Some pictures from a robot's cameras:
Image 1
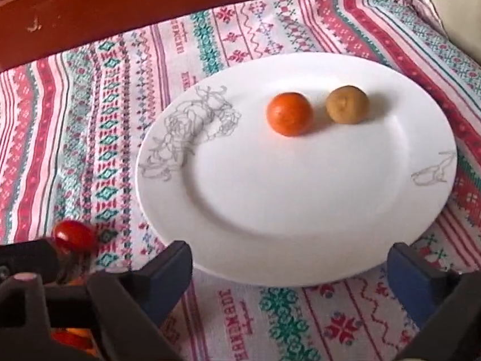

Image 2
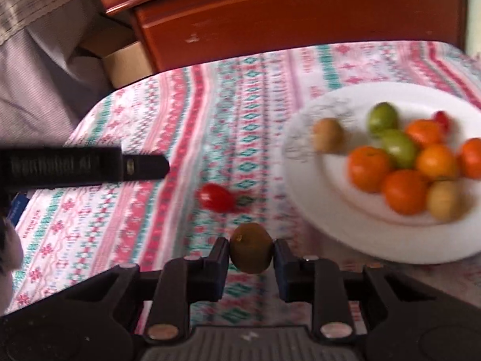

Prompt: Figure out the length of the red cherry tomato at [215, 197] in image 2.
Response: around 3.0 cm

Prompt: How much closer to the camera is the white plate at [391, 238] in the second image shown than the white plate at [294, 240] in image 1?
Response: 6.2 cm

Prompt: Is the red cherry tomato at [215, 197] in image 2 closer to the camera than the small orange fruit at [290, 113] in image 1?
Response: yes

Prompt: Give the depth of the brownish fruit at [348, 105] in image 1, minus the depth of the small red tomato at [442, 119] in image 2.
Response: 6.9 cm

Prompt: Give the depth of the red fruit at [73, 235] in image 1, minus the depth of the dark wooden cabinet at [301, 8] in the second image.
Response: -8.2 cm

